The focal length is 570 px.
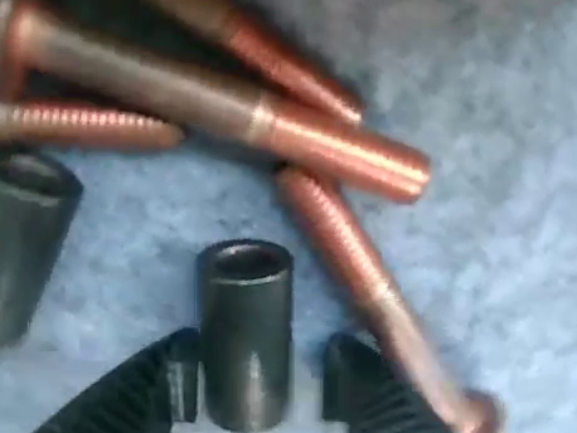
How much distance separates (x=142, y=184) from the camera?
0.346 ft

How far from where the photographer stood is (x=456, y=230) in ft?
0.357

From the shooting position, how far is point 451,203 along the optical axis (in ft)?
0.349

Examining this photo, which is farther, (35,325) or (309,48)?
(35,325)

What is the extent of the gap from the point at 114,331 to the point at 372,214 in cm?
5.8

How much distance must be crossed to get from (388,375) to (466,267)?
0.084 feet

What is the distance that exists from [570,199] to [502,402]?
0.155ft

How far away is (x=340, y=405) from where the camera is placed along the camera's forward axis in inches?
4.00

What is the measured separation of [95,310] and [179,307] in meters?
0.017

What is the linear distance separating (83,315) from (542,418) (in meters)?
0.101

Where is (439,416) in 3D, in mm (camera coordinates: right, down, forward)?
(25, 33, 97)

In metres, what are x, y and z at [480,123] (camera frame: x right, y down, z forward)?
(0.032, -0.016, 0.100)

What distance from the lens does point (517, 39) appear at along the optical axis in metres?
0.093

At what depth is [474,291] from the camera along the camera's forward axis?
4.51 inches

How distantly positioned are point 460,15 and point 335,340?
0.212 feet

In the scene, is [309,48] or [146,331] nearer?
[309,48]

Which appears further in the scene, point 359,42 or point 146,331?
point 146,331

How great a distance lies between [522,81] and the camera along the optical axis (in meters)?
0.097

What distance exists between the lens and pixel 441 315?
0.384ft

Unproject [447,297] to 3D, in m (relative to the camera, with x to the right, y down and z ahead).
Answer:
(0.031, 0.016, 0.115)

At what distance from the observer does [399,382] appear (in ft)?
0.345
